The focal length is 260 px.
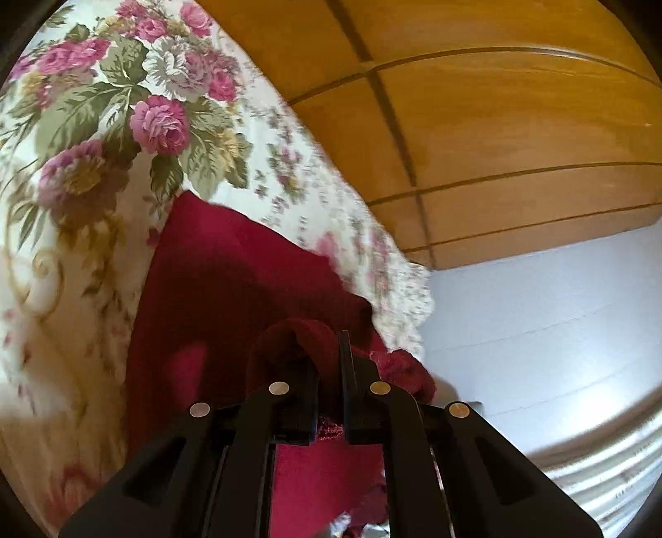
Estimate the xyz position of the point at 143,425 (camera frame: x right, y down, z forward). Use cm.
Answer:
(-9.7, 7.7, 8.8)

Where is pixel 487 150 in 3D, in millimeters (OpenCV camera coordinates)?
(358, -289, 453)

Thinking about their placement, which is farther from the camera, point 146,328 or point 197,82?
point 197,82

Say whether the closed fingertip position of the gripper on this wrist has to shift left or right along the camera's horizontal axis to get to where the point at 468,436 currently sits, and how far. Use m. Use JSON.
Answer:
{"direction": "right", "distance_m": 0.038}

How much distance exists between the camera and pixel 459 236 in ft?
2.934

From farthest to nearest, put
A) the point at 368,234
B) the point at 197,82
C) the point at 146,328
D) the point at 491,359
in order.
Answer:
the point at 491,359
the point at 368,234
the point at 197,82
the point at 146,328

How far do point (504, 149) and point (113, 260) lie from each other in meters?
0.685

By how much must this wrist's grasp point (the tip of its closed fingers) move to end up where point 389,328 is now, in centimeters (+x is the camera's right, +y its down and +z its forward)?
(16.1, 10.7, 54.2)

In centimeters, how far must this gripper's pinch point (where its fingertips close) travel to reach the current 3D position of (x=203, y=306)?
7.8

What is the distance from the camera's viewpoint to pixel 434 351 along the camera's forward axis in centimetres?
119.8

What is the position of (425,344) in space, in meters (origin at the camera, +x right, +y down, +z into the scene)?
(0.491, 0.349, 1.225)

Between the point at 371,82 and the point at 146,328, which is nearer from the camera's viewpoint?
the point at 146,328

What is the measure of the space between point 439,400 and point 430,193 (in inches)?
40.39

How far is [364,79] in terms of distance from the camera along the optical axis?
321 mm

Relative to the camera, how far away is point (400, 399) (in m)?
0.070

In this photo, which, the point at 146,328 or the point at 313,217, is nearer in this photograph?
the point at 146,328

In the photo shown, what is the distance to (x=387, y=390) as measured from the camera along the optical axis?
0.075m

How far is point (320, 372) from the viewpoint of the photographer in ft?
0.292

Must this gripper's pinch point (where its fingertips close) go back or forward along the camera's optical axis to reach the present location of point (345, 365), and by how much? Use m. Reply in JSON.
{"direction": "back", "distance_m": 0.041}

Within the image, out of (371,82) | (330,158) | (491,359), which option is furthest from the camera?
(491,359)

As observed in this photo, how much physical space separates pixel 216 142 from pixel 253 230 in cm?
8.3

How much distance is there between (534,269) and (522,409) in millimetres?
737

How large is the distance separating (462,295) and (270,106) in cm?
125.0

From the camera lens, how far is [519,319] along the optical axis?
40.61 inches

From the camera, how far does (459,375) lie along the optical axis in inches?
43.78

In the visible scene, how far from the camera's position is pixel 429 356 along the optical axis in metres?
1.202

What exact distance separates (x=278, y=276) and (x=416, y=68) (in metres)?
0.387
